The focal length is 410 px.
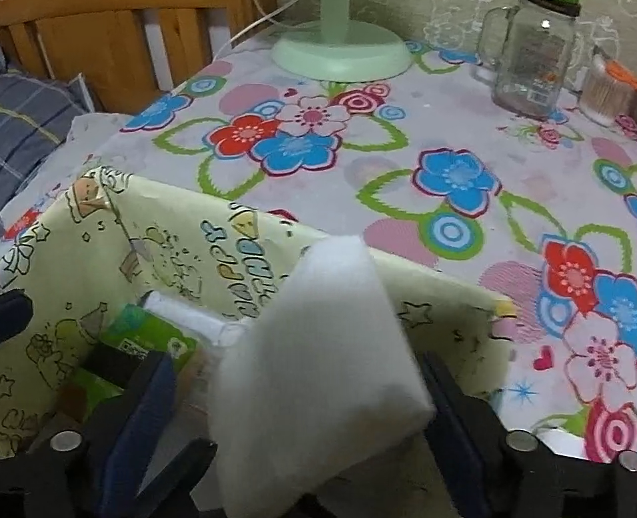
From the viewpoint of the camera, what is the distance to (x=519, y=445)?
0.070 metres

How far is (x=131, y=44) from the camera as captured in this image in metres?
0.678

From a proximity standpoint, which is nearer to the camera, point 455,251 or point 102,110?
point 455,251

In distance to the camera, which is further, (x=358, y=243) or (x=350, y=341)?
(x=358, y=243)

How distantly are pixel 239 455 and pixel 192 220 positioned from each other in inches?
3.68

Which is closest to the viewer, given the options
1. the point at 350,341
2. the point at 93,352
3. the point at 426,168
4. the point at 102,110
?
the point at 350,341

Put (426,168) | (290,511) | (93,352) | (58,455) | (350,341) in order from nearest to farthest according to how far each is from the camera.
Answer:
(58,455) < (350,341) < (290,511) < (93,352) < (426,168)

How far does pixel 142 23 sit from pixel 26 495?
2.738 ft

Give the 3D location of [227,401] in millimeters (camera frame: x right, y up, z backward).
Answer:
(-32, -50, -137)

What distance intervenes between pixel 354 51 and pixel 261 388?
0.418 metres

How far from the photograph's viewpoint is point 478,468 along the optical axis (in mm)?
68

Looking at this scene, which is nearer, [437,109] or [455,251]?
[455,251]

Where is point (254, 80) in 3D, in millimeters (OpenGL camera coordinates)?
(-69, 200, -425)

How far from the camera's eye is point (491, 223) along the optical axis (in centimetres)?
28.9

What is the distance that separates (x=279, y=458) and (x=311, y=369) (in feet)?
0.095

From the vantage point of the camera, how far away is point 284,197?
0.303 meters

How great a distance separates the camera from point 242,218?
0.154 metres

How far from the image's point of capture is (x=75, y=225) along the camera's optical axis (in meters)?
0.168

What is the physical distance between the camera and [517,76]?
14.34 inches

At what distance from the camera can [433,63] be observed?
1.525 ft

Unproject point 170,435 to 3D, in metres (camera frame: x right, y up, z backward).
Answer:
(-0.072, -0.088, -0.182)

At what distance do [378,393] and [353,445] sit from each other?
1.7cm

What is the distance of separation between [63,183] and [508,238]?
371 mm
